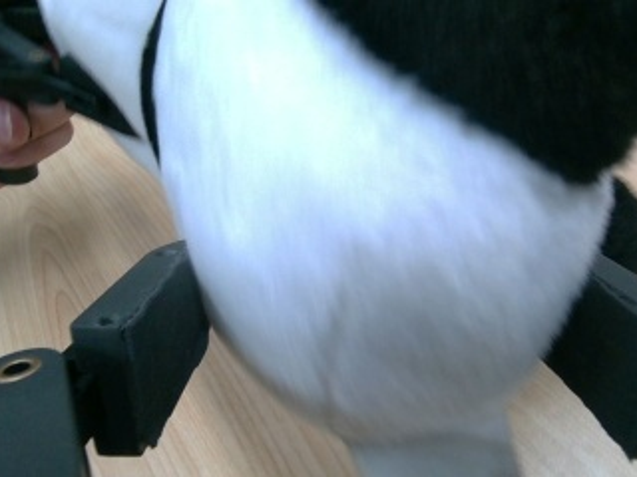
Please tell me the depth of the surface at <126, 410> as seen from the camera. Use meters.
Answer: 0.064 m
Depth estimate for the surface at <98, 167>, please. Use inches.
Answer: 14.8 in
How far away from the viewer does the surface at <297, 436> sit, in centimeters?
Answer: 19.3 cm
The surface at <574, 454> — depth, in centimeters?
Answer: 16.3 cm
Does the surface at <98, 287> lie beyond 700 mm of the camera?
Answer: No
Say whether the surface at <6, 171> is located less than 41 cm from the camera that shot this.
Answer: Yes
